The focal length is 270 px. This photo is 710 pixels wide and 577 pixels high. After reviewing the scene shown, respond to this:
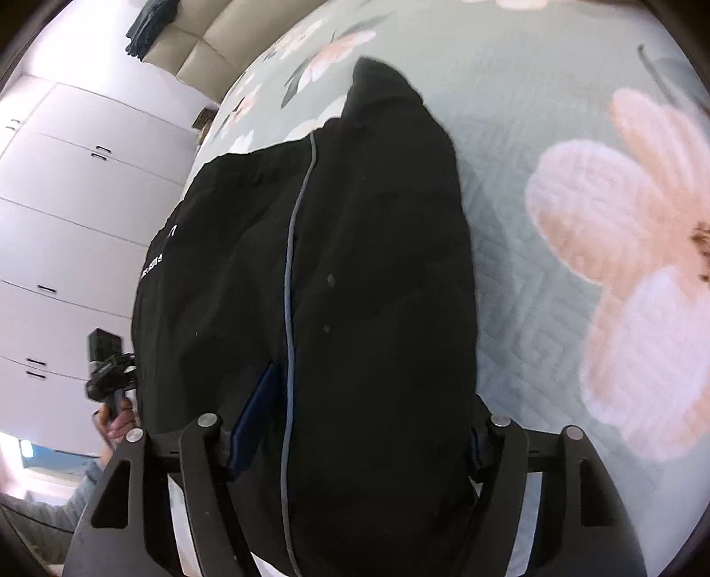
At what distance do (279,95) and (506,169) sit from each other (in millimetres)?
429

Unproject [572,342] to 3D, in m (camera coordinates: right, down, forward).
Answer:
(0.079, 0.017, 0.074)

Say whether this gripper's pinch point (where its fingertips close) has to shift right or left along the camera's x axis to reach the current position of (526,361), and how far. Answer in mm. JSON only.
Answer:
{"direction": "right", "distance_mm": 63}

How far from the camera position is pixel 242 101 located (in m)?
0.575

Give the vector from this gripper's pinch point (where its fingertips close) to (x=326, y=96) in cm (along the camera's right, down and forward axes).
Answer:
(-3.1, -25.6, 11.2)

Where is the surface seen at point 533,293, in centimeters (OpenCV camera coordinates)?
(6.9, -0.1, 8.9)

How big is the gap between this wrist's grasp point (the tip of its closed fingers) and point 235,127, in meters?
0.636

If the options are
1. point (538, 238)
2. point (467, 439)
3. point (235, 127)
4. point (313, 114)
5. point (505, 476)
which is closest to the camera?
point (505, 476)

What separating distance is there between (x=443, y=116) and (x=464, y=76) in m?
0.043

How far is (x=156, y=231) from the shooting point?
1.237 m

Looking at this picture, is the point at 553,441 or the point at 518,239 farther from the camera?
the point at 518,239

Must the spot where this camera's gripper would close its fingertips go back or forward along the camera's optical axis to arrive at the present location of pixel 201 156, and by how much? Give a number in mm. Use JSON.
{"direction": "forward", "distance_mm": 596}

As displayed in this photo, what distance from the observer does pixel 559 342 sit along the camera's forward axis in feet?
0.255

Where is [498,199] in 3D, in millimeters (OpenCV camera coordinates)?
(64, -43, 105)

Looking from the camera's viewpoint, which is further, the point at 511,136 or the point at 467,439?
the point at 511,136

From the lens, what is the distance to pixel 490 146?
111 millimetres

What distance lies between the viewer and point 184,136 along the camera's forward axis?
1418 mm

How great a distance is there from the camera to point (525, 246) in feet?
0.307

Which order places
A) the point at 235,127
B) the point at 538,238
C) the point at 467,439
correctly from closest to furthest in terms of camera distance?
the point at 467,439 → the point at 538,238 → the point at 235,127

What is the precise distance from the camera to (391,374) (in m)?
0.089

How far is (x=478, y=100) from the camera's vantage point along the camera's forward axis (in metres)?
0.119

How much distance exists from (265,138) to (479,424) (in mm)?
400

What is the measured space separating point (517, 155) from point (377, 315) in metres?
0.101

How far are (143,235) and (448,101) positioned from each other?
1.632 metres

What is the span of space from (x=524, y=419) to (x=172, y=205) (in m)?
1.817

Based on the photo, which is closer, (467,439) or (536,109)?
(467,439)

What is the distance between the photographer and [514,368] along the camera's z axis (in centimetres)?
8.9
